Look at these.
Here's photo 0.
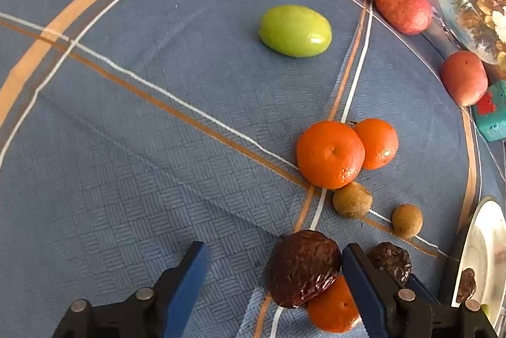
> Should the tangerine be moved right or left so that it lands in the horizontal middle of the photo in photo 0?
left
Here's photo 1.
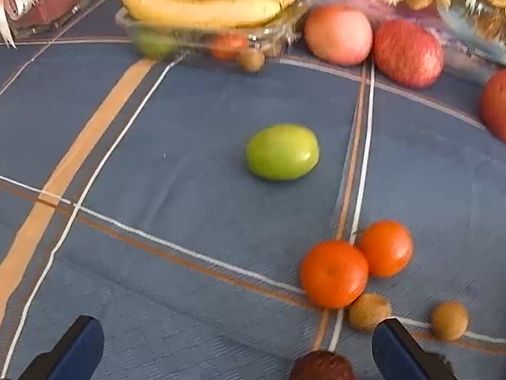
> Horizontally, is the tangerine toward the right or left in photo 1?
right
